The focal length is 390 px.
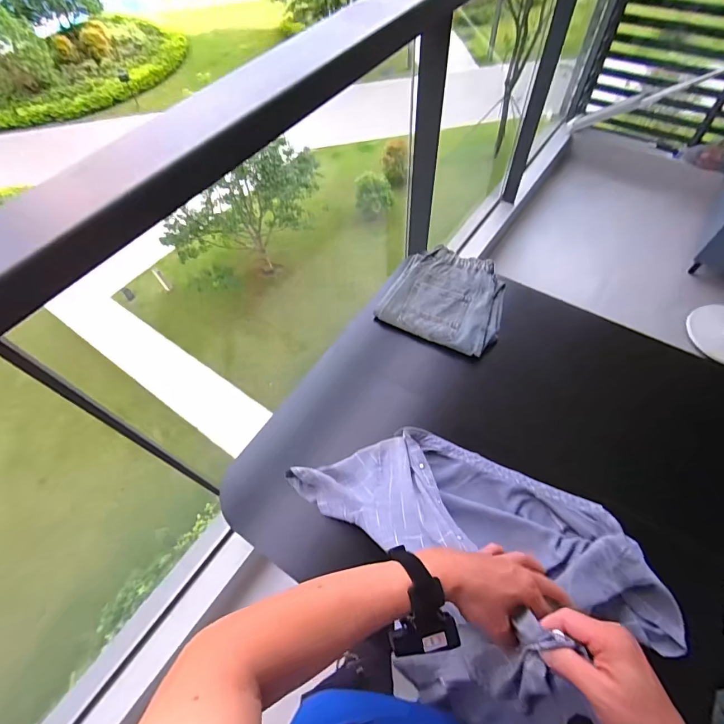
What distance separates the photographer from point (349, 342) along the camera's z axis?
1.057 metres

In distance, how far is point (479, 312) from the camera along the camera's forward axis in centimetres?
97.6

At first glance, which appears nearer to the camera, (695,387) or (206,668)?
(206,668)

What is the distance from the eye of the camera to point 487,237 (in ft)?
6.603

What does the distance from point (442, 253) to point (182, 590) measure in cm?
130.9

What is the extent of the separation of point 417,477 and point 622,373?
80.2 centimetres

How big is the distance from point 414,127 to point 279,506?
3.341ft

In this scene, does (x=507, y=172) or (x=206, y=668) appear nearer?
(x=206, y=668)

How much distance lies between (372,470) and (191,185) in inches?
23.38

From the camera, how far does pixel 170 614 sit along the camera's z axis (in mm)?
1219

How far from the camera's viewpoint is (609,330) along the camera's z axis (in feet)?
3.577

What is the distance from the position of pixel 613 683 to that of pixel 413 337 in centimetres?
75.8

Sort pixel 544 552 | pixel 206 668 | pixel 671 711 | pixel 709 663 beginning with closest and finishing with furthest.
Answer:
pixel 206 668, pixel 671 711, pixel 544 552, pixel 709 663

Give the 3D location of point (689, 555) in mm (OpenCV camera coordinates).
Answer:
(922, 543, 1102)

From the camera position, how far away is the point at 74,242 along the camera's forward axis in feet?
1.427

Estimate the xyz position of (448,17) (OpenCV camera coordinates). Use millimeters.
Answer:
(176, -703, 799)

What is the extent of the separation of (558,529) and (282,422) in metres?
0.657

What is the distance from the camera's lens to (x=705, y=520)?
1.066 m

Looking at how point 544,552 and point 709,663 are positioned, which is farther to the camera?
point 709,663

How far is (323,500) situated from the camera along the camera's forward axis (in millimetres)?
771

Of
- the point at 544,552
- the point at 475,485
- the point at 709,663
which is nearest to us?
the point at 544,552

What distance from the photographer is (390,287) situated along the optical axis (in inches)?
41.23

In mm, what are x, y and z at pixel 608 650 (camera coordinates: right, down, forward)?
(224, 262, 356)
